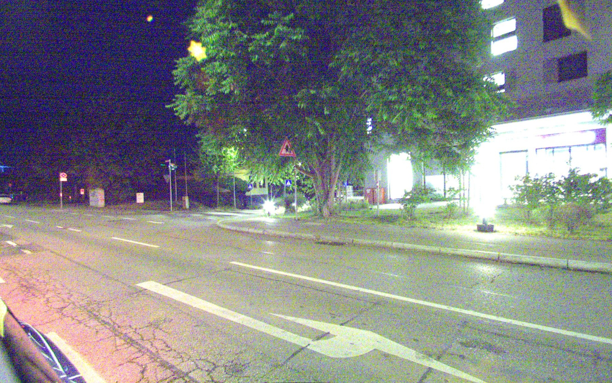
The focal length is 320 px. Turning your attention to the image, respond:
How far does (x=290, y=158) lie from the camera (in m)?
12.7

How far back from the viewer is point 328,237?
28.8ft

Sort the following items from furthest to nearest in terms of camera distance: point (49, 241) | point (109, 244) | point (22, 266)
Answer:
point (49, 241), point (109, 244), point (22, 266)

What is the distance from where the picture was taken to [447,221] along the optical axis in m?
10.6

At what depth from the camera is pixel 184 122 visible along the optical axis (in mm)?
11222

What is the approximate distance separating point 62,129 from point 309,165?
1451 inches

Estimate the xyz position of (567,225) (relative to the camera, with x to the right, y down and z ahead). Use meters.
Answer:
(7.71, 0.98, 9.20)

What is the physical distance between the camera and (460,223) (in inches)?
406

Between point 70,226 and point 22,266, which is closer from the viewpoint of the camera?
point 22,266

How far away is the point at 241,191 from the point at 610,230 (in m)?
34.7

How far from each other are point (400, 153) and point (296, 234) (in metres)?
5.97

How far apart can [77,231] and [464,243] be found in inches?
529

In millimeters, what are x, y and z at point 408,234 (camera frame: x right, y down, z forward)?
(2910, 1162, 8615)

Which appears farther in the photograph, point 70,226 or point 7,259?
point 70,226

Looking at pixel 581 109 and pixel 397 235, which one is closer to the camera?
pixel 397 235

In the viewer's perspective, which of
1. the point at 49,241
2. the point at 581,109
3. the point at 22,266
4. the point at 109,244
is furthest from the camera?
the point at 581,109

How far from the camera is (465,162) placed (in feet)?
33.5

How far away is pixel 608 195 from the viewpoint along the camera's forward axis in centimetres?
884

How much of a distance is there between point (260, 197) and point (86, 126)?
2294 centimetres

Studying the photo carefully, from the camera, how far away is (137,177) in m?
30.4

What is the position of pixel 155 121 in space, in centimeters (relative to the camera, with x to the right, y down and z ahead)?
(-1422, -648, 3090)

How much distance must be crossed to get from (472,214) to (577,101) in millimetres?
9812

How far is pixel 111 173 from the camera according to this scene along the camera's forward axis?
27.5 metres
